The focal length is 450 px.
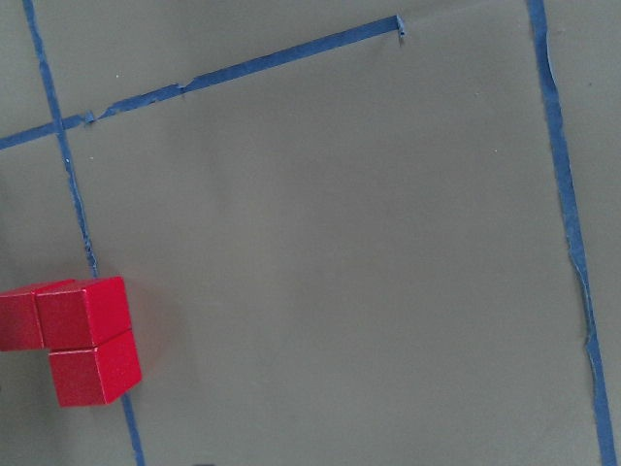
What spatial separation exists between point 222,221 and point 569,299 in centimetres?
27.1

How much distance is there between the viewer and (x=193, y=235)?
0.39 meters

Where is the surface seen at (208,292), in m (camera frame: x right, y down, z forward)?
(-0.090, 0.053, 0.388)

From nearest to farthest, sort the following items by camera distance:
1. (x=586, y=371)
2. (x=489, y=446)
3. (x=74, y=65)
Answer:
(x=586, y=371) < (x=489, y=446) < (x=74, y=65)

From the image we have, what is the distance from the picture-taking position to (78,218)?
0.41 metres

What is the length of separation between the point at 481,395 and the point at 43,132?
17.23 inches

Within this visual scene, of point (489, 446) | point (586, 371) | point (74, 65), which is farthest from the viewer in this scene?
point (74, 65)

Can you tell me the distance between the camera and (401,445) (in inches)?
14.31

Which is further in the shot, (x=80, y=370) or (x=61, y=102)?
(x=61, y=102)

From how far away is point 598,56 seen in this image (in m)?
0.30

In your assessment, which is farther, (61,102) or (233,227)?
(61,102)

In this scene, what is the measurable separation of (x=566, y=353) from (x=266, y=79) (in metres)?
0.31

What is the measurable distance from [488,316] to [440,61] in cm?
19.1

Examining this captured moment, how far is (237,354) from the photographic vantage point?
0.39 metres

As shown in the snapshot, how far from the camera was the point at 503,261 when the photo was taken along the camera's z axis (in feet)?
1.08

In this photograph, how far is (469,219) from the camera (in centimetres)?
33.1

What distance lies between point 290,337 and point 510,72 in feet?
0.86

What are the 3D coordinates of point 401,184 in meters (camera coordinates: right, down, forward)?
(0.068, -0.035, 0.339)

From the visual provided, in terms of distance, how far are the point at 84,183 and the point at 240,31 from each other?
7.61 inches

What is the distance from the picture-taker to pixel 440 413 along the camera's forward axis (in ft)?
1.16

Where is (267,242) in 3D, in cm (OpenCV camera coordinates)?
(-3.7, 0.9, 37.0)

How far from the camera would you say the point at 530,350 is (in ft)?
1.09

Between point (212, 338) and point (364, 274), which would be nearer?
point (364, 274)
